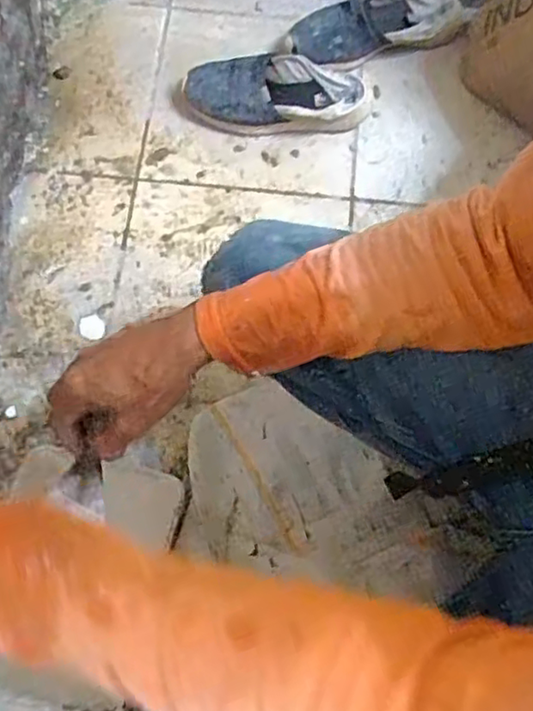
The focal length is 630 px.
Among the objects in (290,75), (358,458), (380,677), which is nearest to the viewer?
(380,677)

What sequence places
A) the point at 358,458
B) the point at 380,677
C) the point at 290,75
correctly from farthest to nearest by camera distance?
the point at 290,75, the point at 358,458, the point at 380,677

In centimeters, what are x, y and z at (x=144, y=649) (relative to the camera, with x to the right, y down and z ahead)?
(-5.6, 13.6, 30.8)

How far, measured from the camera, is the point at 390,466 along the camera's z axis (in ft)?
2.129

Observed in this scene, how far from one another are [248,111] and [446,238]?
520mm

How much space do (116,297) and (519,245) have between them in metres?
0.560

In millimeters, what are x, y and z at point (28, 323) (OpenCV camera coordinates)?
(-304, -42, 827)

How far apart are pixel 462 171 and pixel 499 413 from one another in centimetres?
50.9

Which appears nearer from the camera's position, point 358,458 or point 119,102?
point 358,458

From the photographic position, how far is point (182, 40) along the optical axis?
3.059 ft

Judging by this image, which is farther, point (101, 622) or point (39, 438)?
point (39, 438)

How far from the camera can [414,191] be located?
2.845 feet

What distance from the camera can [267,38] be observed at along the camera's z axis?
3.063 feet

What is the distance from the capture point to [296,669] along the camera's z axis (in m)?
0.304

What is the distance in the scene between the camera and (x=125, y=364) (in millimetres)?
484

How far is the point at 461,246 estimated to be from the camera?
0.425 meters

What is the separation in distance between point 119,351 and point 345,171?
511 mm

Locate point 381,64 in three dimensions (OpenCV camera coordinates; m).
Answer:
(0.169, -0.429, 0.900)

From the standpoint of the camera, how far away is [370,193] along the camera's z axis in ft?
2.828

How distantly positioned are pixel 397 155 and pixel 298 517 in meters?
0.515

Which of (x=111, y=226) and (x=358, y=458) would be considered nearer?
(x=358, y=458)

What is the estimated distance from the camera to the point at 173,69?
3.038ft

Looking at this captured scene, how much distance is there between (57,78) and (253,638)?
2.829 feet
